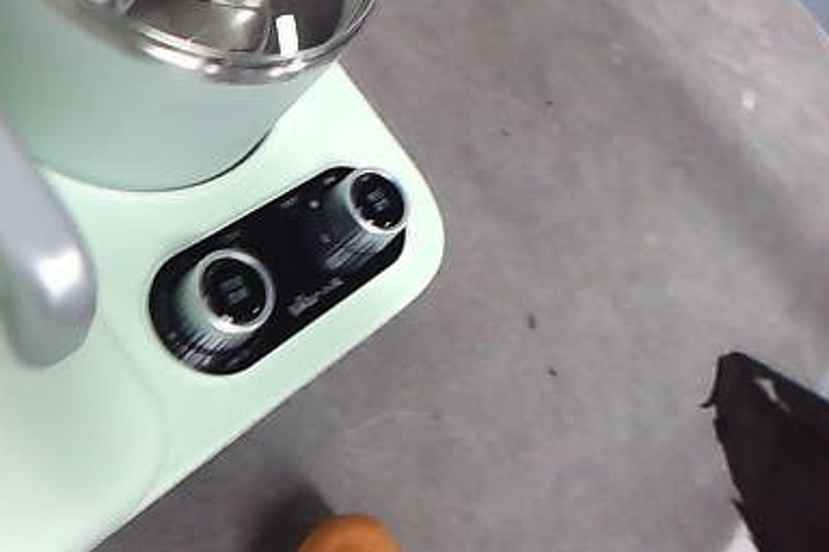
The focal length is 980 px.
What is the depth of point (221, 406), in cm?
35.5
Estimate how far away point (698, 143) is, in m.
0.689
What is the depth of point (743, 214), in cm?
67.4
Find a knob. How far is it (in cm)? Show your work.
Position in the image: (225, 302)
Edge pixels: (186, 336), (261, 262)
Apparent size = √((261 − 186)² + (336 − 262)²) = 105 px
Physical size ≈ 3.8 cm
Depth = focal length × physical size / apparent size = 980 × 3.8 / 105 = 35.5 cm
